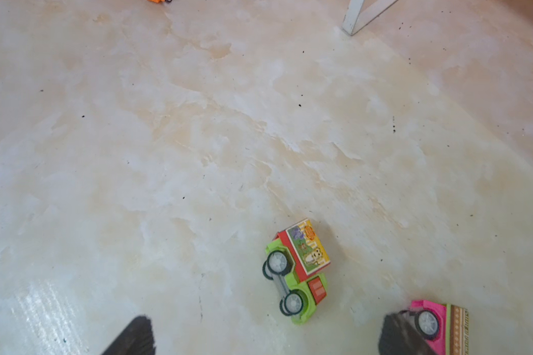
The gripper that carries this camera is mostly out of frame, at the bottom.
the green truck at x=296, y=270 depth from viewpoint: 8.0 inches
L/R of the green truck at x=296, y=270 w.r.t. gripper: right
the pink car at x=441, y=333 offset from fingertips: 4.0 inches to the right; 3.7 inches down; 2.5 inches forward
